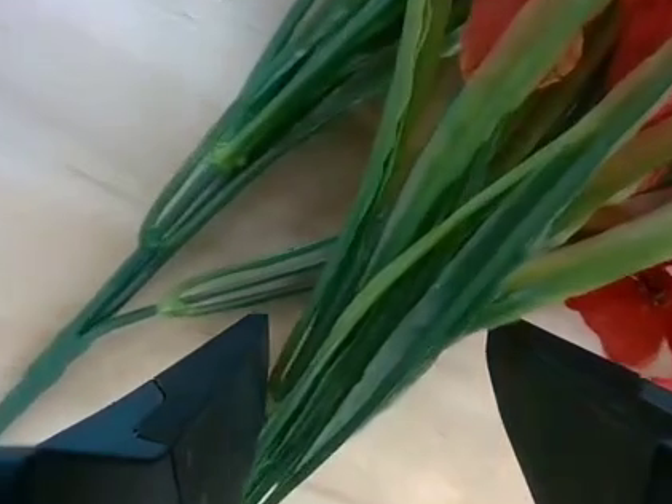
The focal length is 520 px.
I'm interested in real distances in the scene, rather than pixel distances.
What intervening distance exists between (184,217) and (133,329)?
3.1cm

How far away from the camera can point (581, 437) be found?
73mm

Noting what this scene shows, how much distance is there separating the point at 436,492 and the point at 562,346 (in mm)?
74

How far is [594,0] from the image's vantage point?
0.256 ft

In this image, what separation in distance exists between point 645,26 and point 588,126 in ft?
0.061

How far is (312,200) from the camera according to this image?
0.112m

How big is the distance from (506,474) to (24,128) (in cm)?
14.4

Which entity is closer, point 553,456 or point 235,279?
point 553,456

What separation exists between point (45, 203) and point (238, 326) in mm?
52

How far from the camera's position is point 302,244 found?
11.5cm

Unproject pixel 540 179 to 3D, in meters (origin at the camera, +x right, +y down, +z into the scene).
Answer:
(0.032, -0.011, 0.080)

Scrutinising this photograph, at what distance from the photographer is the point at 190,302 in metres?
0.118

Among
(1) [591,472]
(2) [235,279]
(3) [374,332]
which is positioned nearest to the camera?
(1) [591,472]

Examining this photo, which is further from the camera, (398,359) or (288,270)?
(288,270)

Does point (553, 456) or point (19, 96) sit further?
point (19, 96)

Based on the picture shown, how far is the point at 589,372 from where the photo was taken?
77mm

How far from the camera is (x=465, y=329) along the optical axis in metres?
0.087

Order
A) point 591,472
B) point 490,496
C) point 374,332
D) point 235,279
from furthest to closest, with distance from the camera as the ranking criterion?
point 490,496 → point 235,279 → point 374,332 → point 591,472

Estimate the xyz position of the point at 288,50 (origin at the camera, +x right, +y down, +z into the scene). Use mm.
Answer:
(-9, -39, 100)

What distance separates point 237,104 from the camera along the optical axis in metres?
0.103

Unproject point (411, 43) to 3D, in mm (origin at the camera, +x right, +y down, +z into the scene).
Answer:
(13, -36, 88)

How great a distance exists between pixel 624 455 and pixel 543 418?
1.9 centimetres

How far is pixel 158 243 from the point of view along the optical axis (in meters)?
0.113
